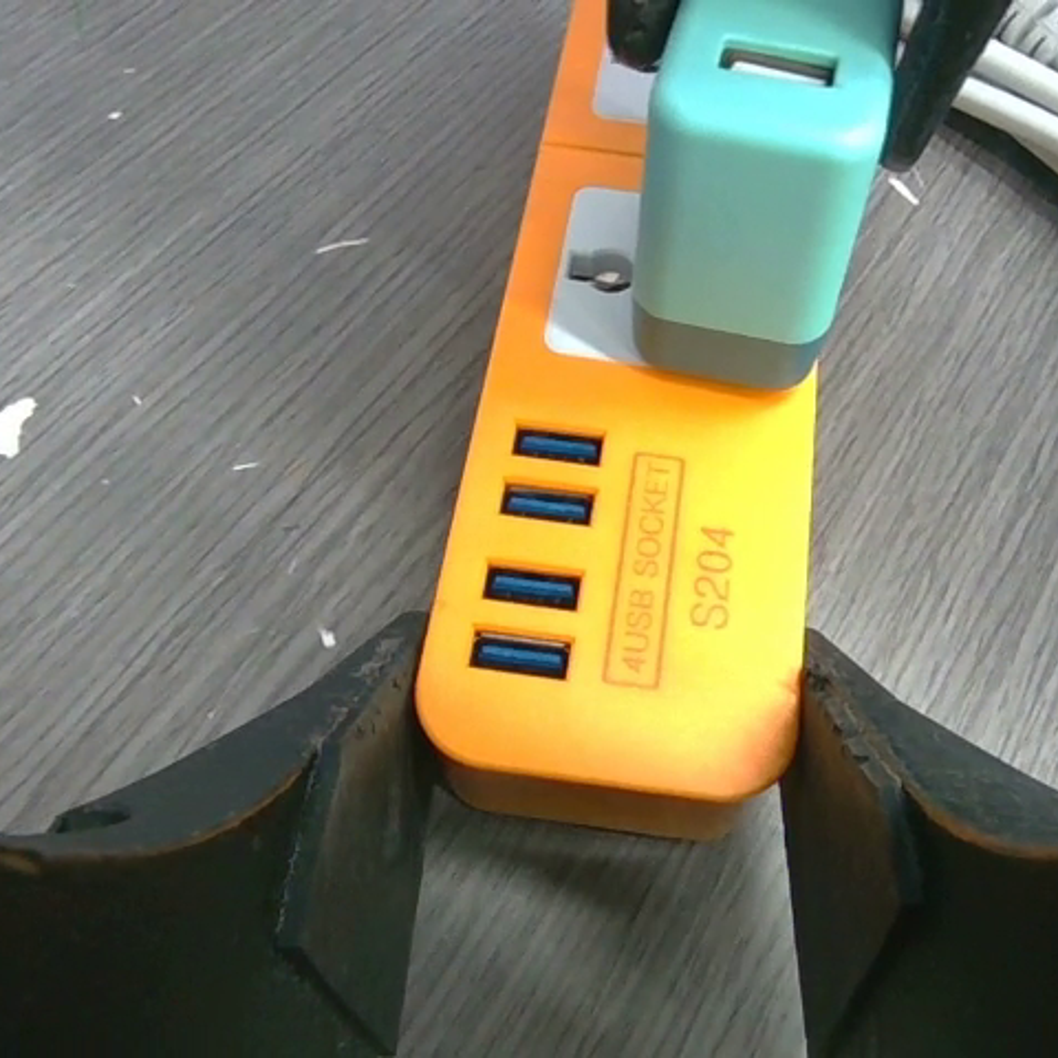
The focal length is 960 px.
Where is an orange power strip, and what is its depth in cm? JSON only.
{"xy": [609, 671], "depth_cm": 11.9}
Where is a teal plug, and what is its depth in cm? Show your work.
Location: (772, 87)
Edges: (643, 172), (867, 199)
Size in the image = √((867 - 643)² + (199 - 172)²) = 226 px
True size ≈ 2.5 cm
Distance = focal length · true size / size in the image = 960 · 2.5 / 226 = 10.6 cm
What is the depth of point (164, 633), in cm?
14.6
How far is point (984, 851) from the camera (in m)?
0.06
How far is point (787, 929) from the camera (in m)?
0.15
